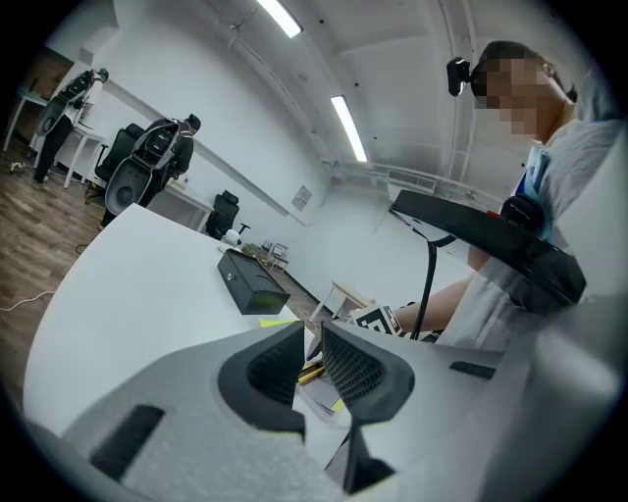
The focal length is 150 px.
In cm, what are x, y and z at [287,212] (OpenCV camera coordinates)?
(-66.7, -92.5, 360.2)

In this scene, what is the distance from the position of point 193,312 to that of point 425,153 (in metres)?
3.307

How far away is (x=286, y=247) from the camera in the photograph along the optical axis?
3.746m

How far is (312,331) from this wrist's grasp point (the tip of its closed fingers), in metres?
2.185

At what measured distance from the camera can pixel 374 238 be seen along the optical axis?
3105 millimetres

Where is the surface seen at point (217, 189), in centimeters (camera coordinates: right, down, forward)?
(-173.9, -107.8, 230.1)

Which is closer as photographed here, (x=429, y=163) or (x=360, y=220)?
(x=429, y=163)

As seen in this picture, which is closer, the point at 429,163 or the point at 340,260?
the point at 429,163

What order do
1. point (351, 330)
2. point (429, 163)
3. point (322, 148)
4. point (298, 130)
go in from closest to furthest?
point (351, 330) < point (429, 163) < point (298, 130) < point (322, 148)

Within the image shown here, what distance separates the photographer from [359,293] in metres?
2.884

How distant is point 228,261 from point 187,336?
292 millimetres

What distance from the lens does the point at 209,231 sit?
203.2 cm

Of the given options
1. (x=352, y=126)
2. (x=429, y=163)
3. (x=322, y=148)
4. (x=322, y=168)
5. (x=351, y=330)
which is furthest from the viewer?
(x=322, y=168)

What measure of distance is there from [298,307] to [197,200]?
224.1 cm

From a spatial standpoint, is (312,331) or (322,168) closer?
(312,331)

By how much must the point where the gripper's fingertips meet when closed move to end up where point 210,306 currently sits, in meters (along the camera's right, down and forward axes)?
(-0.243, 0.077, 0.176)

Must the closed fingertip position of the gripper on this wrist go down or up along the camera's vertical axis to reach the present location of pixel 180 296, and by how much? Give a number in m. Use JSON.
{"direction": "down", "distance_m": 0.047}

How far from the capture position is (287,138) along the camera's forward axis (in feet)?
8.745

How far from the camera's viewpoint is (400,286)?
2533 mm

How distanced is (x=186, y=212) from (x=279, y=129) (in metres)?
2.336

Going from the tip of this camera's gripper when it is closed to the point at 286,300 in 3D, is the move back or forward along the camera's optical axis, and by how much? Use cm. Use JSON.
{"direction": "forward", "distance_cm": 33.4}

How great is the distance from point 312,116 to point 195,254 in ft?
10.674

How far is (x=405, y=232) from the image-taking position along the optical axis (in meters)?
2.800

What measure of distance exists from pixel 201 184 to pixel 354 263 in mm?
3322

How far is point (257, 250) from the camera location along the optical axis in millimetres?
3208

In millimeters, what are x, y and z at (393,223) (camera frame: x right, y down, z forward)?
(1753, -576, 2995)

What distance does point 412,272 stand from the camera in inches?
98.61
